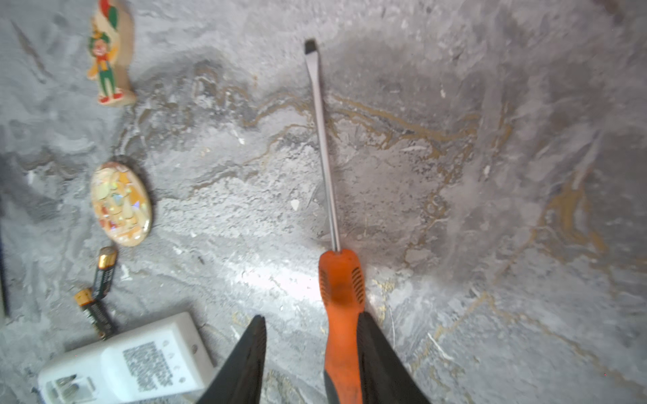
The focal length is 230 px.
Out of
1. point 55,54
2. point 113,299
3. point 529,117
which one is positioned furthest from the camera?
point 113,299

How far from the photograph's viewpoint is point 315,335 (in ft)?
0.453

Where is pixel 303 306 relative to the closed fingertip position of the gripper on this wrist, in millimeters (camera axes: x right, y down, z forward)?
(-2, 11, 43)

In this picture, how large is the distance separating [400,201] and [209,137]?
11.4cm

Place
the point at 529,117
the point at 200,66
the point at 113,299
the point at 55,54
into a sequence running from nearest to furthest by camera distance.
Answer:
the point at 529,117, the point at 200,66, the point at 55,54, the point at 113,299

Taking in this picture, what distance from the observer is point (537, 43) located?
0.289ft

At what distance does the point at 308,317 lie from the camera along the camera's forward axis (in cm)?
13.7

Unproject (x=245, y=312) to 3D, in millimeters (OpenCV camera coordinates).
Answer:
(-42, 72, 151)

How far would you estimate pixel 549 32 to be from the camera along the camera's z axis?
0.284 ft

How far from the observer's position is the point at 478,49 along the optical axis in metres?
0.093

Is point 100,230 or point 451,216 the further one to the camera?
point 100,230

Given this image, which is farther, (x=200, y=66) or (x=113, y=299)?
(x=113, y=299)

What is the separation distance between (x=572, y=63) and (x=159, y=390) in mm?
282

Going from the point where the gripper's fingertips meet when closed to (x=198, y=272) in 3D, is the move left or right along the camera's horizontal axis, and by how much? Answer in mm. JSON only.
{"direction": "left", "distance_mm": 75}

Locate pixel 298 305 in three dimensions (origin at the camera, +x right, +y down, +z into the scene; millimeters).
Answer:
(-6, 62, 138)

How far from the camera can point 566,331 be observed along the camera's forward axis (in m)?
0.101

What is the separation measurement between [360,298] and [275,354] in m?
0.078

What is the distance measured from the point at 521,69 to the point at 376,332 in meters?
0.112

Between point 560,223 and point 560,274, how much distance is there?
0.021 meters

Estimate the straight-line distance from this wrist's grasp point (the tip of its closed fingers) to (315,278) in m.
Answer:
0.038

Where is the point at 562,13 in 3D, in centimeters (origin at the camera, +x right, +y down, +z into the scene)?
(9.5, -6.5, 8.5)

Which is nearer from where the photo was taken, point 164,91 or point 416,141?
point 416,141

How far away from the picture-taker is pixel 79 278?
19.7 cm

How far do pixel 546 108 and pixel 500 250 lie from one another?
58 millimetres

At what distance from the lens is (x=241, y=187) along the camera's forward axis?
0.445 ft

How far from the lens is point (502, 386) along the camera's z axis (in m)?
0.112

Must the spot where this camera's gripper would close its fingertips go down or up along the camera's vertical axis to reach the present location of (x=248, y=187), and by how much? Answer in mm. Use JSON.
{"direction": "up", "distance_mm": 56}
